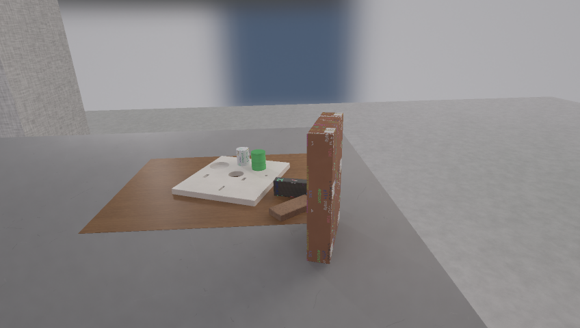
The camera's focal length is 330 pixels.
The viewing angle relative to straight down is 69 deg.
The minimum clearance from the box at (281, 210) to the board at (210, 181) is 3 cm.
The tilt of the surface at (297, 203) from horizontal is 0 deg.
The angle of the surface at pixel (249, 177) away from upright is 90 deg.
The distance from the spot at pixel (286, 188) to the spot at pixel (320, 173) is 20 cm.
